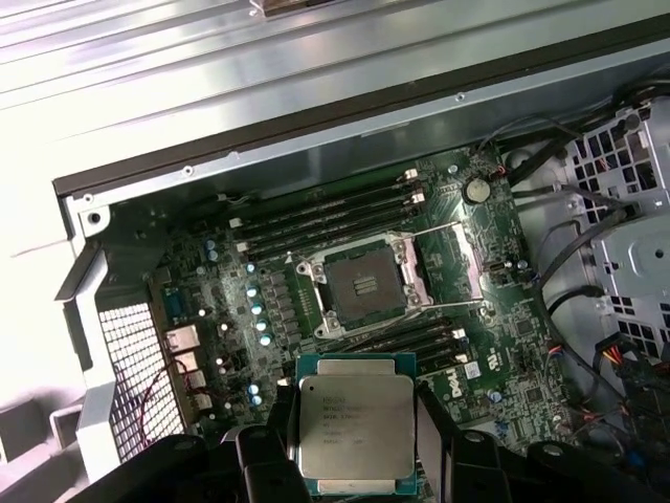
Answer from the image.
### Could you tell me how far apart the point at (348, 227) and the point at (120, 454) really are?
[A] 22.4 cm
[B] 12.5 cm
A

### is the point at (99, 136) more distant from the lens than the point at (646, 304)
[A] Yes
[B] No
A

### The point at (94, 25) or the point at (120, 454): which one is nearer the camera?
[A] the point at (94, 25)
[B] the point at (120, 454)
B

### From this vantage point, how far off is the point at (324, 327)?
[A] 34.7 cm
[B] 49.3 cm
A

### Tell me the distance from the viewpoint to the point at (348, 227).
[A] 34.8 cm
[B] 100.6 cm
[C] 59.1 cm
A

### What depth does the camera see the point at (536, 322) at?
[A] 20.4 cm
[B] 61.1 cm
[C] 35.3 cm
C

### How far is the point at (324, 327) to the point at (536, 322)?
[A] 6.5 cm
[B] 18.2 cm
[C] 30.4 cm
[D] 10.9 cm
B

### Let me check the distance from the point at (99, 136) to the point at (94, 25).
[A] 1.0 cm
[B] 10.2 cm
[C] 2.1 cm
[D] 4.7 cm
B

